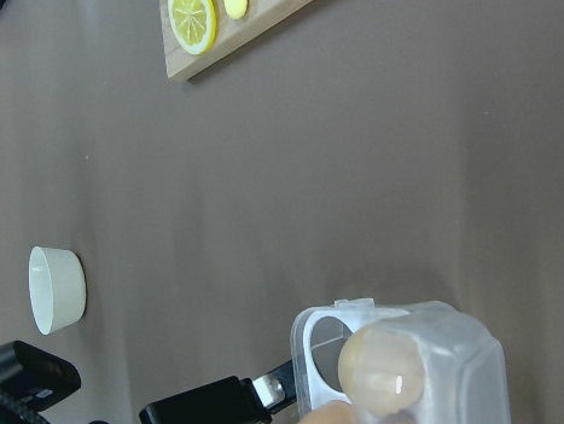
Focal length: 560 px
Is point (214, 413) at less than 500 mm from the camera? Yes or no?
=> yes
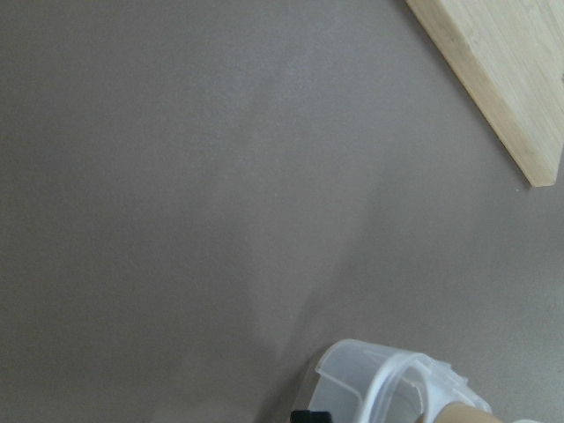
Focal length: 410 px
Is point (44, 347) at less than 90 mm from the camera? Yes or no?
=> no
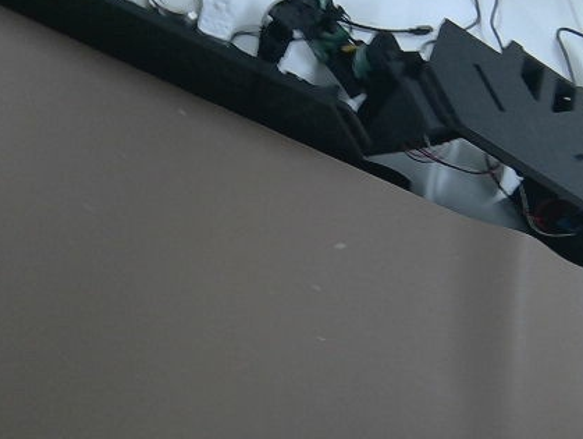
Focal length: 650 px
Is point (560, 385) at less than 660 mm from the camera? Yes or no?
=> yes
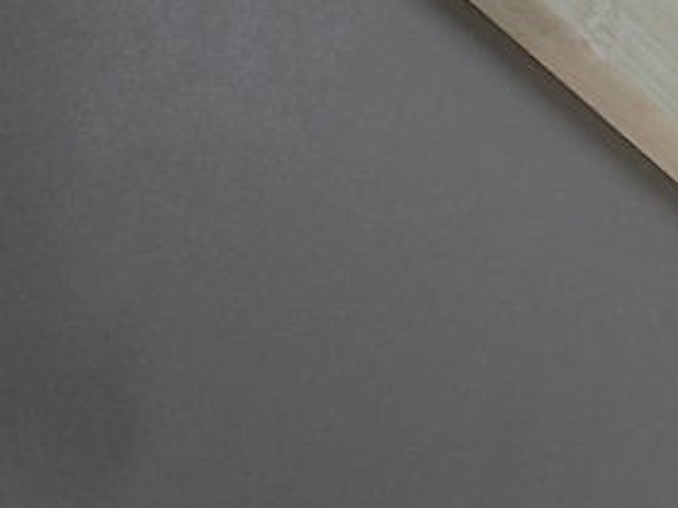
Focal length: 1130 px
Is point (40, 409) at less than 400 mm from the camera? Yes or no?
=> yes
